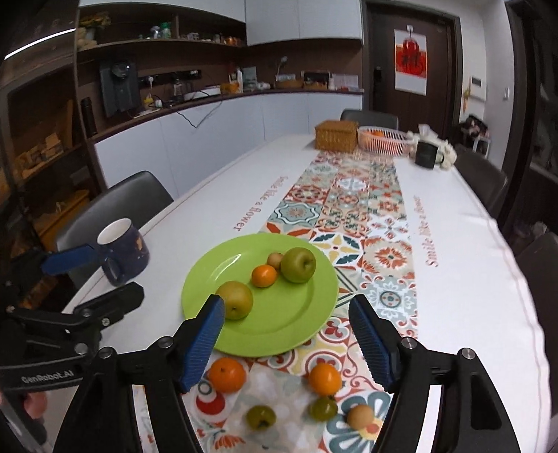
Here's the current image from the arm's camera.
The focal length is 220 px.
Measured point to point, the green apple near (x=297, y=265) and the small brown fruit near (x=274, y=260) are 5 centimeters apart.
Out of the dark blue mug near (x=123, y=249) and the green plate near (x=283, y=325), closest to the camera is the green plate.
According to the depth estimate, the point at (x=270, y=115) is 194 centimeters from the camera.
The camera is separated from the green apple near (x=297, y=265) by 30 centimeters.
